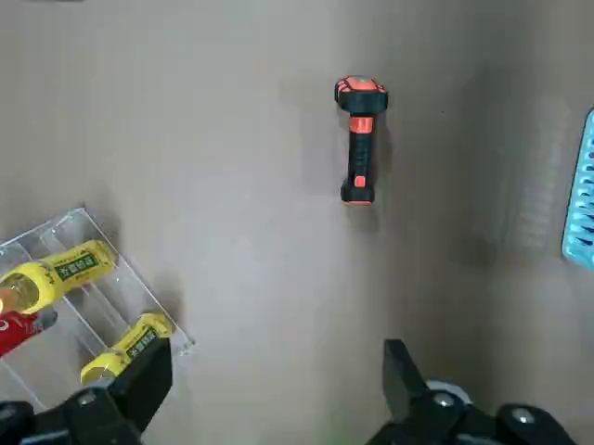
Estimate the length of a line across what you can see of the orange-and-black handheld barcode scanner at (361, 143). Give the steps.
Real size: about 18.6 cm
Endpoints: (361, 77), (361, 203)
Size in the image = 203 - 77 = 126 px
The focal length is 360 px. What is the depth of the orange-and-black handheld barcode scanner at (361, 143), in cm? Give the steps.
Distance = focal length * real size / size in the image = 360 * 18.6 / 126 = 53.1 cm
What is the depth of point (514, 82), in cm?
56.1
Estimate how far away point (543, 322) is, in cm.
62.8
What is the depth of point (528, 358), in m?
0.641
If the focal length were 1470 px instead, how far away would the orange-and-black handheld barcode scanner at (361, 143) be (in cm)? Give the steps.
Distance = focal length * real size / size in the image = 1470 * 18.6 / 126 = 217.0 cm
